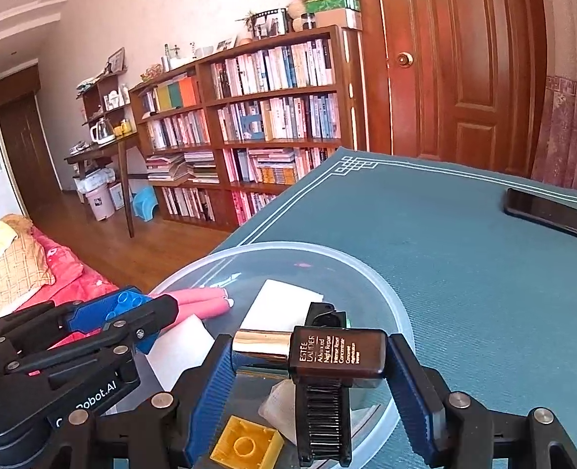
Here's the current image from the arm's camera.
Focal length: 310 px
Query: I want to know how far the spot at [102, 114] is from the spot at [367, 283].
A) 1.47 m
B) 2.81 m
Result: B
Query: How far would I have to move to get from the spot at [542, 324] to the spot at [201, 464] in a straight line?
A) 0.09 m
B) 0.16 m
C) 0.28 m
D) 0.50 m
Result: C
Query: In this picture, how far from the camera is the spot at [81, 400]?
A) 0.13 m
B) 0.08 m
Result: B
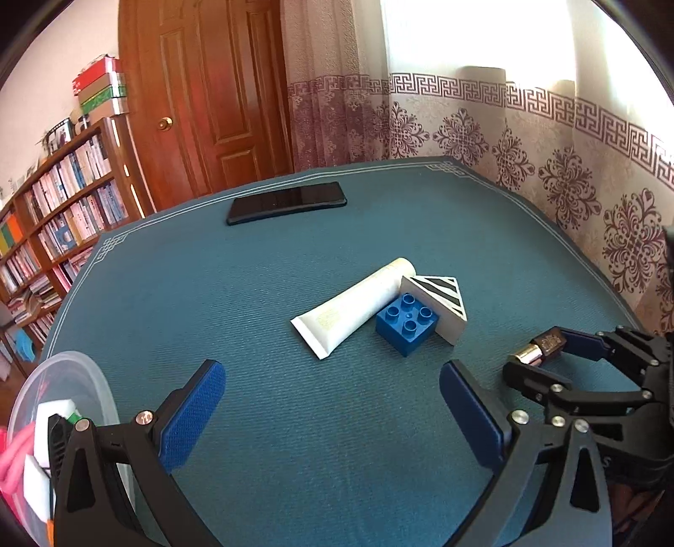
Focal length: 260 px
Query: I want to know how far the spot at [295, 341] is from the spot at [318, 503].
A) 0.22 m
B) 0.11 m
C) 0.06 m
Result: B
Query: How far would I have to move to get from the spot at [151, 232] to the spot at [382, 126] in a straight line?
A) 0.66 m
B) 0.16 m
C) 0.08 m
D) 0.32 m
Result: A
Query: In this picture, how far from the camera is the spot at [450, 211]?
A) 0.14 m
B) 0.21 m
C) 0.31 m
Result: C
